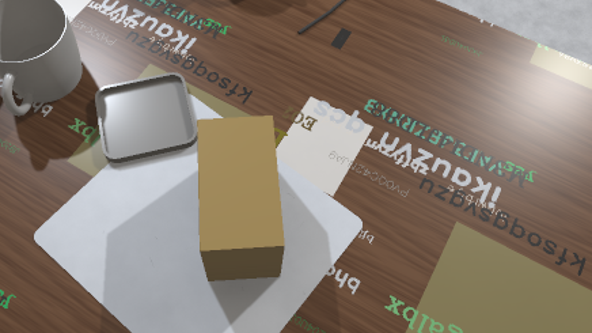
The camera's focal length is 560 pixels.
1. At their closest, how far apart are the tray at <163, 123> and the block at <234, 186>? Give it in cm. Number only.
2.8
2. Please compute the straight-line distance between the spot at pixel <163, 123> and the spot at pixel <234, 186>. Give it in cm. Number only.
17.4
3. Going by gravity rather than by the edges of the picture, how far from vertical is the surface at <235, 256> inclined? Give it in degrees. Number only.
0
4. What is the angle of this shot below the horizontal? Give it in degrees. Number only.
63
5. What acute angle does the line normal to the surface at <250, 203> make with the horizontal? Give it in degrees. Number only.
90
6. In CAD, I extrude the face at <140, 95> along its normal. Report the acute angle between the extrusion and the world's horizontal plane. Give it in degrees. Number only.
90
